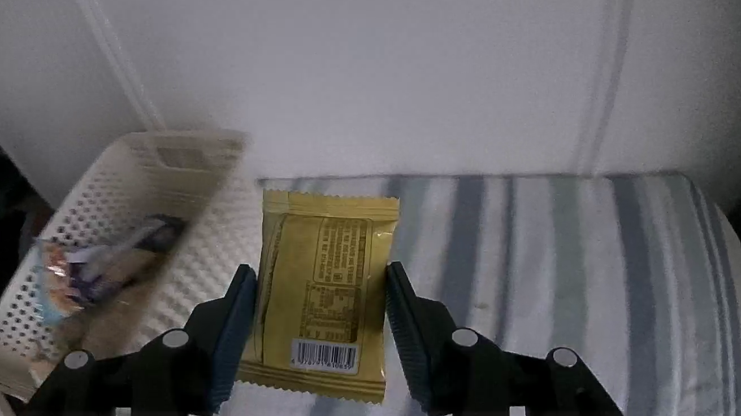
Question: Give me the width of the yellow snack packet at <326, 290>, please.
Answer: A gripper closing on the yellow snack packet at <326, 290> needs an opening of about 3.9 centimeters.

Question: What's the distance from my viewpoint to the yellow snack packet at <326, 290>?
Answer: The yellow snack packet at <326, 290> appears at a camera distance of 10.1 centimeters.

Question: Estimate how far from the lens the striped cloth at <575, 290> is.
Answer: The depth of the striped cloth at <575, 290> is 20.0 centimeters.

